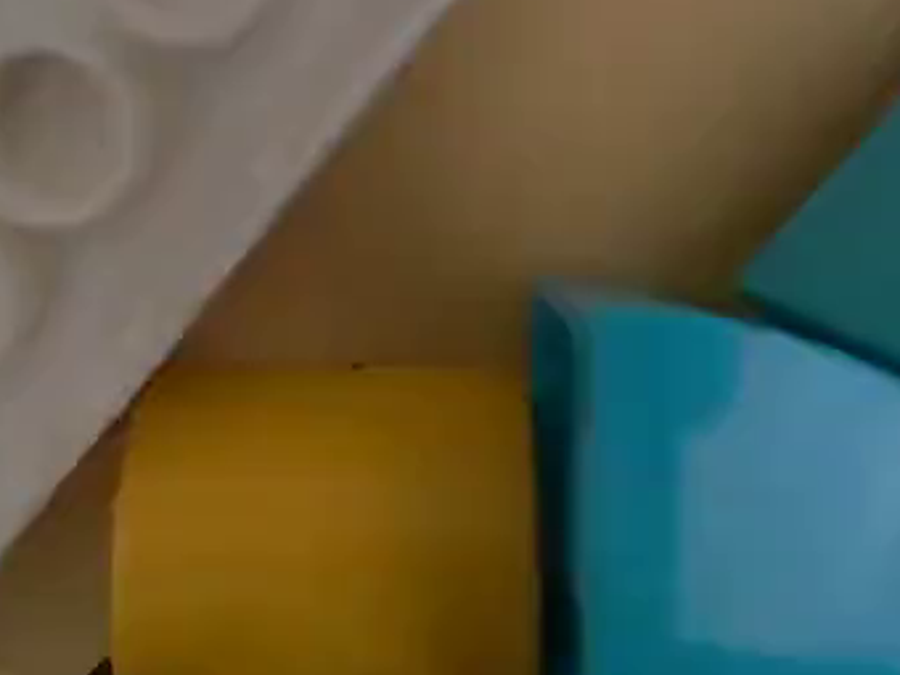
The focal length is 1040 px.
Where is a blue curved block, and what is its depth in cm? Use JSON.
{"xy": [813, 660], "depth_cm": 5.6}
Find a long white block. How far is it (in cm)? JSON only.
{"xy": [9, 25], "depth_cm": 6.6}
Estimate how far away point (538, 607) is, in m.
0.069
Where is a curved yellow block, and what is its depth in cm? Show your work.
Position in the image: (326, 530)
Endpoints: (112, 659), (538, 659)
Size in the image = 538 - 112 = 426 px
Physical size ~ 2.9 cm
Distance = focal length * physical size / size in the image = 1040 * 2.9 / 426 = 7.1 cm
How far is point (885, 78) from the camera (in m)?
0.074
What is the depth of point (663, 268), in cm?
8.1
